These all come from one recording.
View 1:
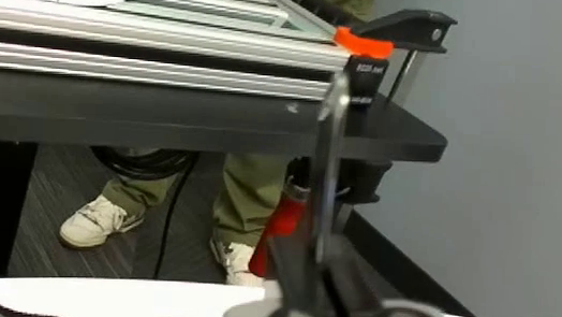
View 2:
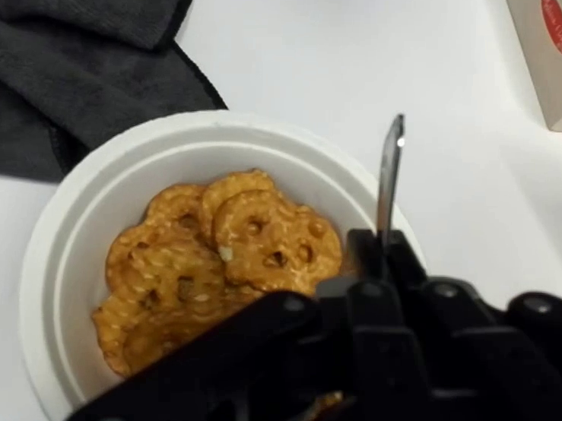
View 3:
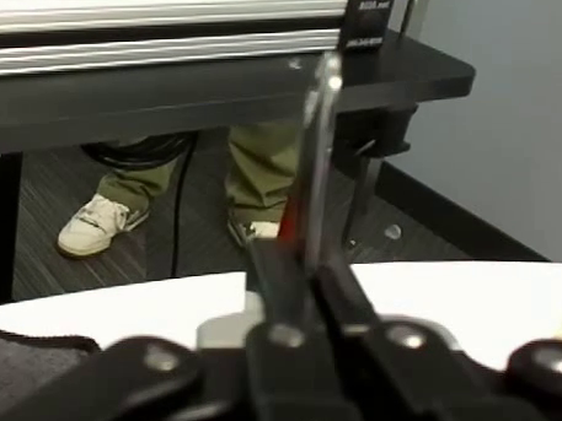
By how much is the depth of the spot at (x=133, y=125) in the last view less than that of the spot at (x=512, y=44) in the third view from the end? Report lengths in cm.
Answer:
154.4
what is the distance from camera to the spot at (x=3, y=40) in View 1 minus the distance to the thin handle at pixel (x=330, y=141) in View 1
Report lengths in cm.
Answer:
22.7
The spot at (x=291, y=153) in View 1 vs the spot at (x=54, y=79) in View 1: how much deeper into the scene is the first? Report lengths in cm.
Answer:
7.0
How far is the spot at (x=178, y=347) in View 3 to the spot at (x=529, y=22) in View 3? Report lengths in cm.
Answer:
197.8
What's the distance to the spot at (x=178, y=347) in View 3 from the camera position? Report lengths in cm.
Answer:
12.2
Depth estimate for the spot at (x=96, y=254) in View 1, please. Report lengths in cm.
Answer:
183.2
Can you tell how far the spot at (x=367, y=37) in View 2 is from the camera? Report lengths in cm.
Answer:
36.1
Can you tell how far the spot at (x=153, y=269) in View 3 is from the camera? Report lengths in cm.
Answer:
187.8
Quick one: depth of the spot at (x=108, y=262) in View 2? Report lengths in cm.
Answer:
22.7
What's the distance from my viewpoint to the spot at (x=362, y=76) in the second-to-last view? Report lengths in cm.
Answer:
34.5
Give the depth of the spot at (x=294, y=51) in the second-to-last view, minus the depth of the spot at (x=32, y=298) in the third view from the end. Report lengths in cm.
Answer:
-6.0
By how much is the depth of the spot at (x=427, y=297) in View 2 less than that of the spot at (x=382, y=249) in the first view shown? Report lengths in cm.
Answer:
212.1
